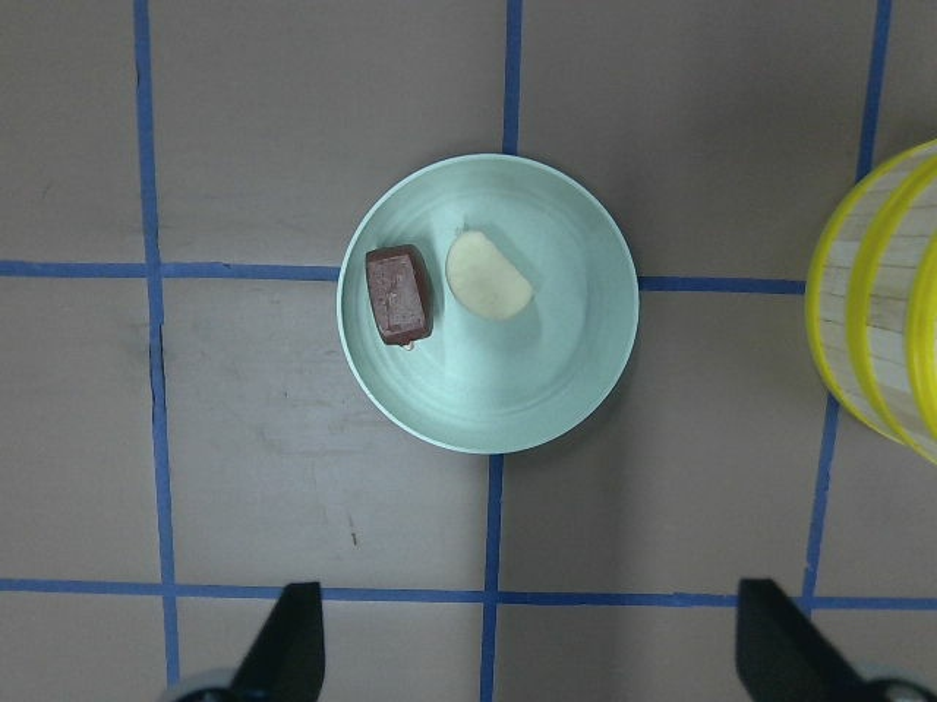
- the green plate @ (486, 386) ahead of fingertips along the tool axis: 32.0 cm
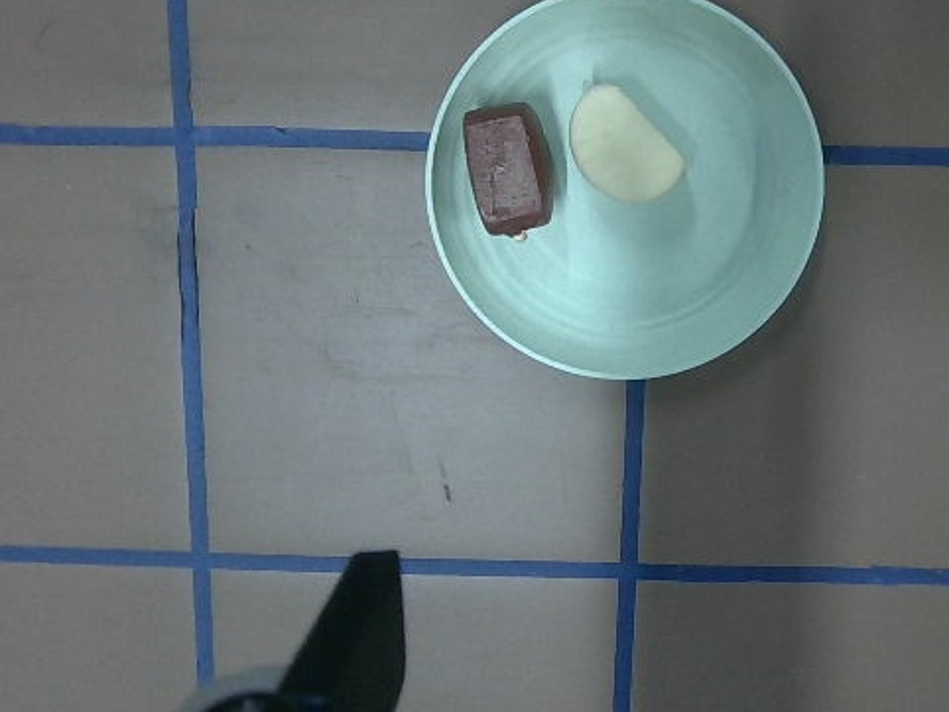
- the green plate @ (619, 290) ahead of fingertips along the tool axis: 32.8 cm
